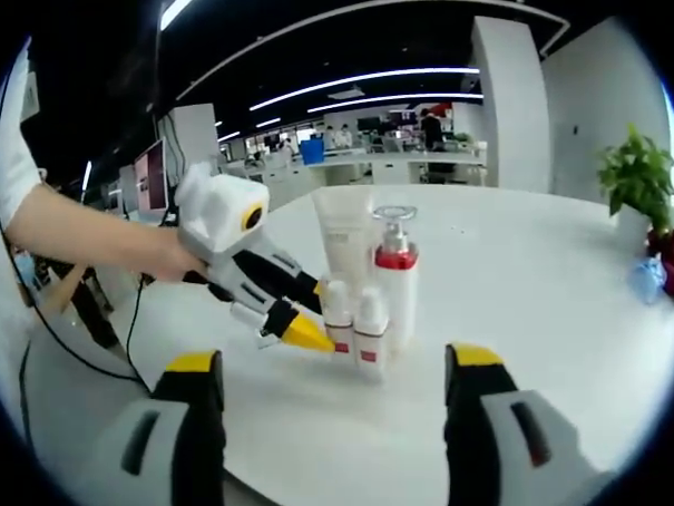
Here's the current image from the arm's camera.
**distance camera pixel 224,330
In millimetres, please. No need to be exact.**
Approx. 322 millimeters

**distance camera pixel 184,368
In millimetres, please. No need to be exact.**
Approx. 76 millimeters

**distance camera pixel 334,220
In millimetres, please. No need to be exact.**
Approx. 221 millimeters

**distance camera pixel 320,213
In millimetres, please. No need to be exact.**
Approx. 226 millimeters

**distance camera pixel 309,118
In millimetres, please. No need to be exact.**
Approx. 4856 millimeters

